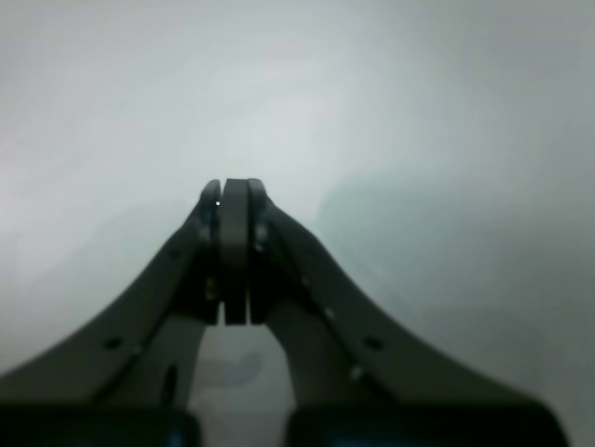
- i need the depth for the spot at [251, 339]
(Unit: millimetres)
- 155 mm
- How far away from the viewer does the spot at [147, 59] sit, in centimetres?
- 13.7 cm
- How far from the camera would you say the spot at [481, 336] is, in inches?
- 6.7 in
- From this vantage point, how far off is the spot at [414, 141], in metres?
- 0.156 m
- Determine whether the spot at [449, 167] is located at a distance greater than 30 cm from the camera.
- No
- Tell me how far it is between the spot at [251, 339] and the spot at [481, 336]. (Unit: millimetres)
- 108 mm
